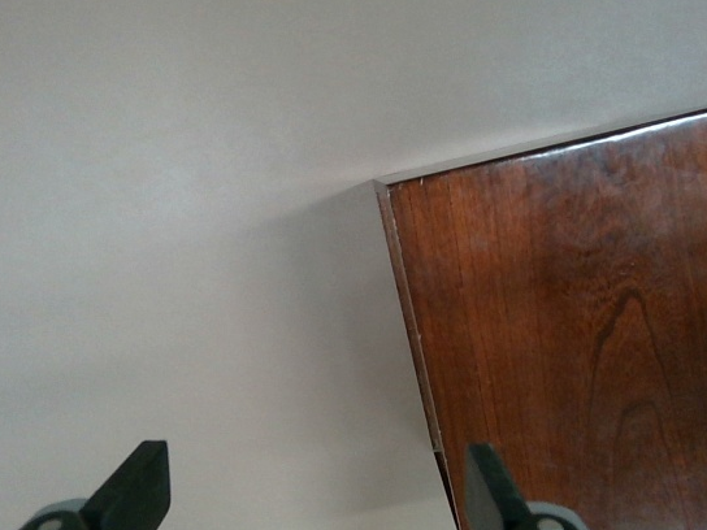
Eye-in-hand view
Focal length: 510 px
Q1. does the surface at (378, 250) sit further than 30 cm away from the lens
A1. Yes

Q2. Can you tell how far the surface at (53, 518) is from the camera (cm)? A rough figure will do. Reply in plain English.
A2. It's roughly 11 cm from the lens.

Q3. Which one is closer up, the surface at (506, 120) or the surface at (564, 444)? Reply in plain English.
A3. The nearer one is the surface at (564, 444).

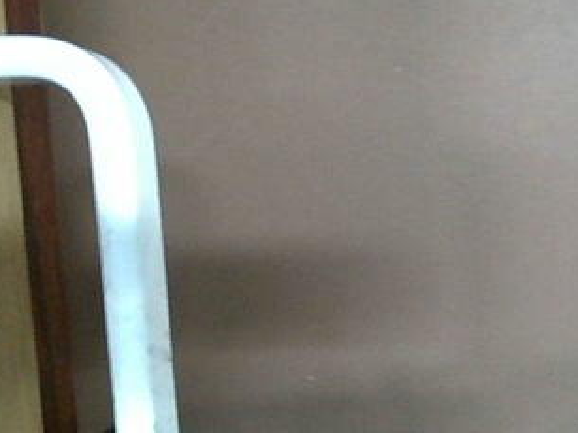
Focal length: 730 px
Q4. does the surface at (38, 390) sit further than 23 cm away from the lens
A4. No

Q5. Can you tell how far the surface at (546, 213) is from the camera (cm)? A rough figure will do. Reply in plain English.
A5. It's roughly 26 cm from the lens.

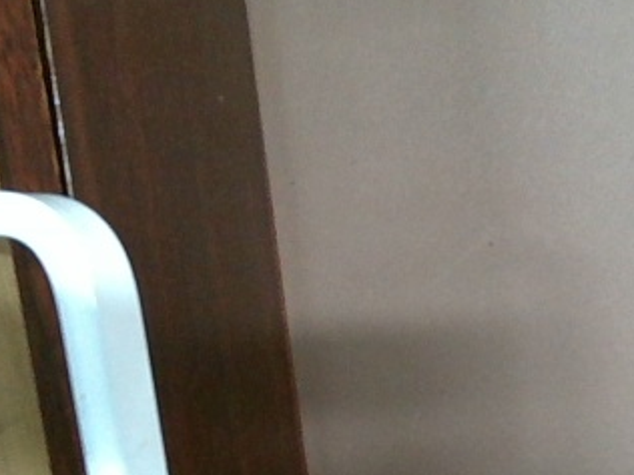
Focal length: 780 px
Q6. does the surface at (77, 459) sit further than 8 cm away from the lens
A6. Yes

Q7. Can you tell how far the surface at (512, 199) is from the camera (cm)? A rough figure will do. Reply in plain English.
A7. It's roughly 25 cm from the lens.

